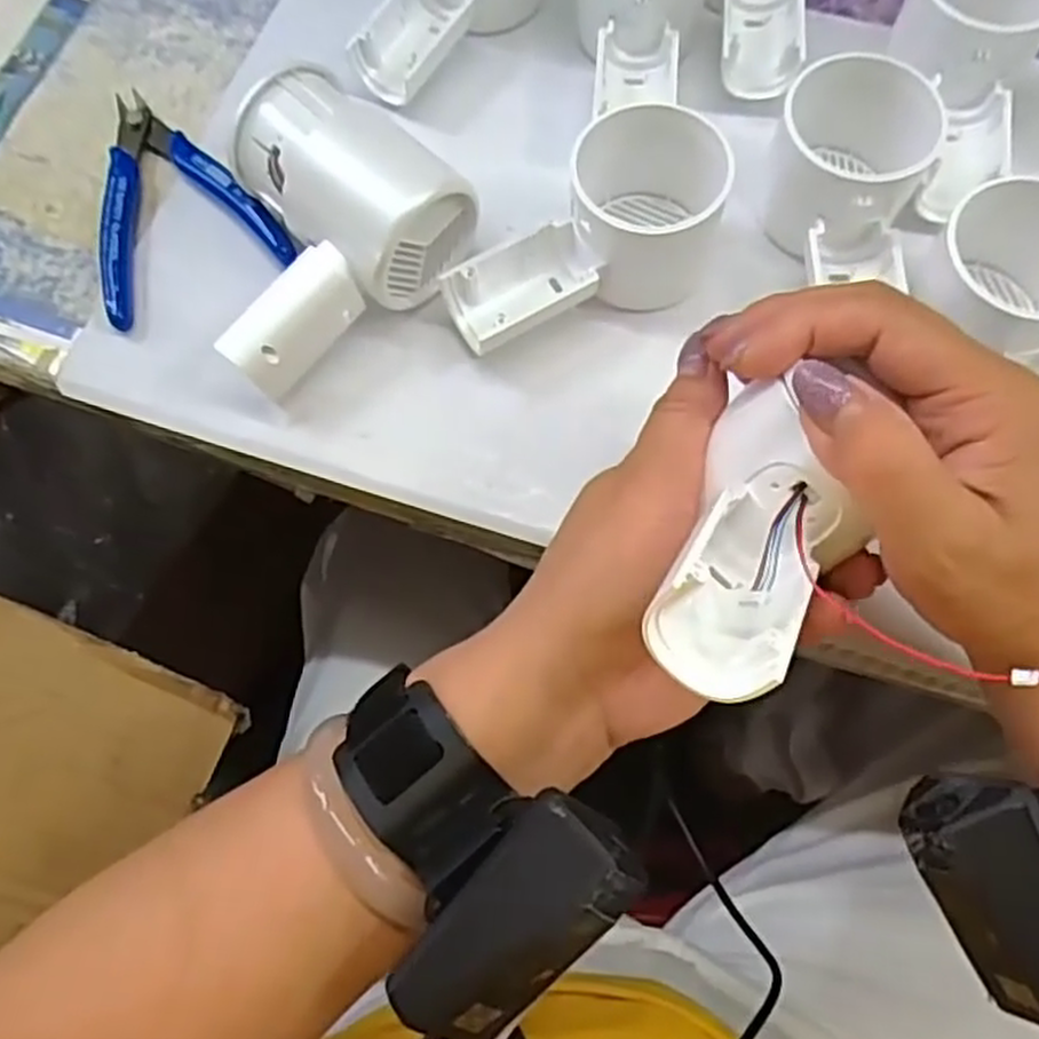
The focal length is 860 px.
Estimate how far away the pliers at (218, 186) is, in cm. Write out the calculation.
Opposite edges: (119, 95), (119, 331)
Real size across the view ~ 10.4 cm
Apparent size = 331 - 95 = 236 px
Distance = focal length * real size / apparent size = 860 * 10.4 / 236 = 37.9 cm
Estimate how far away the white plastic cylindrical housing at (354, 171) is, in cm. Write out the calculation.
Opposite edges: (247, 94), (453, 266)
Real size across the view ~ 10.7 cm
Apparent size = sqrt((453 - 247)**2 + (266 - 94)**2) = 268 px
Distance = focal length * real size / apparent size = 860 * 10.7 / 268 = 34.3 cm
